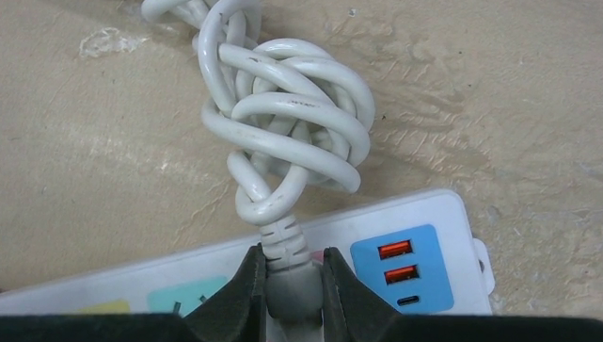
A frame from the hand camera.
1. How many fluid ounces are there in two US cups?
16 fluid ounces
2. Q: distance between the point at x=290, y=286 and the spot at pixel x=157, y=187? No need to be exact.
about 12 centimeters
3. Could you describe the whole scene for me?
A white power strip with coloured panels, including a blue one with USB ports, lies on a worn, brownish surface. Its thick white cord is bundled into a tangled knot just above it. Dark gripper fingers at the bottom of the view are around the end of the cord where it meets the strip.
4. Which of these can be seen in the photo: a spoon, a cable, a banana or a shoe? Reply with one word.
Cable
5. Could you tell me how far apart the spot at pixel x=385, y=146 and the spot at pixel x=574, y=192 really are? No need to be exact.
about 9 centimeters
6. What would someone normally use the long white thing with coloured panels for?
Powering several electrical devices
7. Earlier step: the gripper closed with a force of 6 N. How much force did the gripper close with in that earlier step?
The gripper closed with a force of 6 N.
